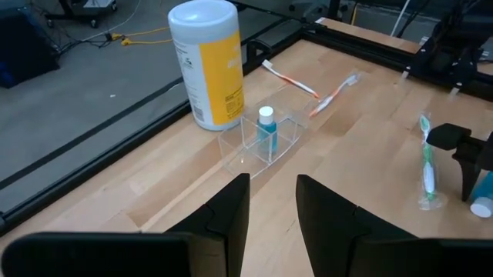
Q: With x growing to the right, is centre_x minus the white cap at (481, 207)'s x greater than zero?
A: no
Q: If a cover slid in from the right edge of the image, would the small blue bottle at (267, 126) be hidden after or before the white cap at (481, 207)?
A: after
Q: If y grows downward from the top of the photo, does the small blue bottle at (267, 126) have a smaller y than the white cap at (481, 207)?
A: yes
